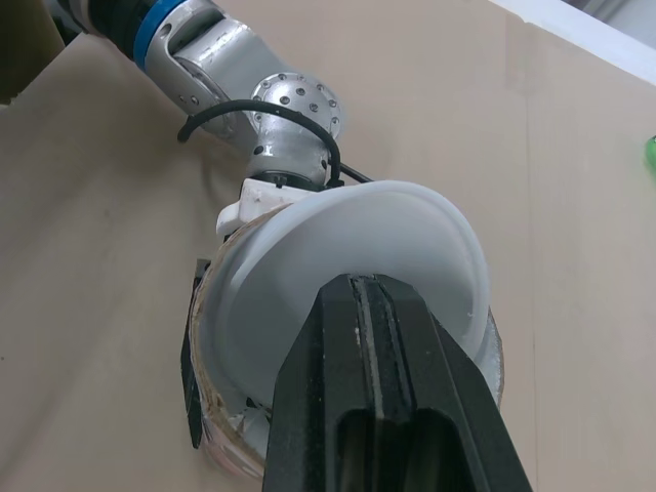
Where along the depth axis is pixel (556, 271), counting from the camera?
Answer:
345 millimeters
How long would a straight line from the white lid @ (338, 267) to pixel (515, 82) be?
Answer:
459 millimeters
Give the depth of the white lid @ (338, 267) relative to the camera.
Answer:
98 millimeters
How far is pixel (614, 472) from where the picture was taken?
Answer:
278 millimeters
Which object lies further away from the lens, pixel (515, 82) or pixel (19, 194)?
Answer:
pixel (515, 82)
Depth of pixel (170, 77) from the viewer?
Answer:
235 millimeters
